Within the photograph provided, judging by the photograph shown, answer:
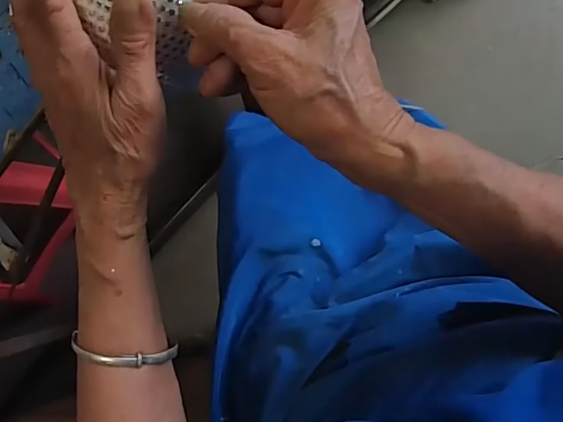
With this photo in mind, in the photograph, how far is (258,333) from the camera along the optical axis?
457mm

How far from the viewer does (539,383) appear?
203 millimetres

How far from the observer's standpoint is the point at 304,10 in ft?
0.721

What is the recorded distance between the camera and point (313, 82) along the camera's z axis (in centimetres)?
20.9

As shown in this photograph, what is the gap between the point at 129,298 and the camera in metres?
0.268

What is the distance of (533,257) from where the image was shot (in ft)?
0.805

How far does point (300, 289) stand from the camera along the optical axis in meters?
0.472

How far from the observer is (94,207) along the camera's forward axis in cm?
25.7
